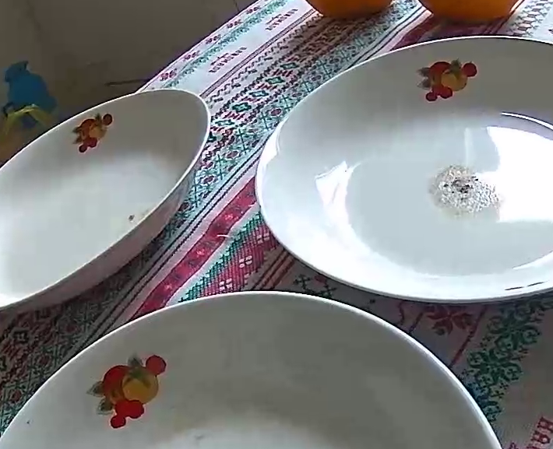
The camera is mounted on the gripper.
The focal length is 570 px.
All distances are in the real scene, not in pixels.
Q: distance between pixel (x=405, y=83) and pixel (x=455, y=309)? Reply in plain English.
Close to 14 centimeters.
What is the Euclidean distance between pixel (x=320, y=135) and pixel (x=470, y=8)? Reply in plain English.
Somewhere around 17 centimeters.
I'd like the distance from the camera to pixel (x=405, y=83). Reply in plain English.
Depth: 30 centimeters.
